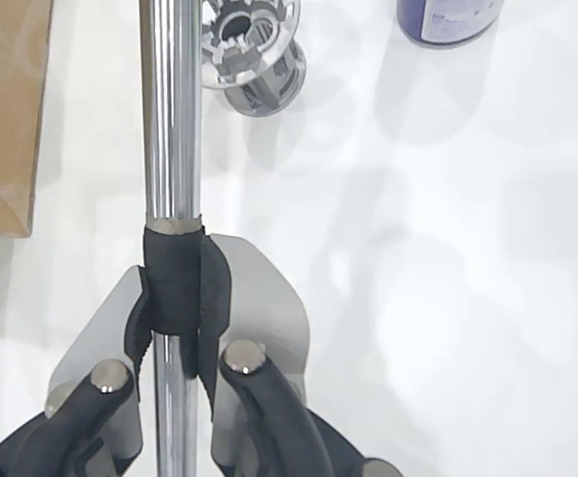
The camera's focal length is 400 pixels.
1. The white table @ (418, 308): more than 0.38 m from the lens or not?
no
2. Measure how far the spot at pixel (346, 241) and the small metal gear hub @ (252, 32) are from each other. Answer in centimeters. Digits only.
11.0
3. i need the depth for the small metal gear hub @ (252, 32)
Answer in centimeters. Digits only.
17.7
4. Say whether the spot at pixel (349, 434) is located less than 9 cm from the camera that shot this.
no
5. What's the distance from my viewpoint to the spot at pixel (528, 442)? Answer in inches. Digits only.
7.8
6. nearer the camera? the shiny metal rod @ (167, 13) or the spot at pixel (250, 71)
shiny metal rod @ (167, 13)
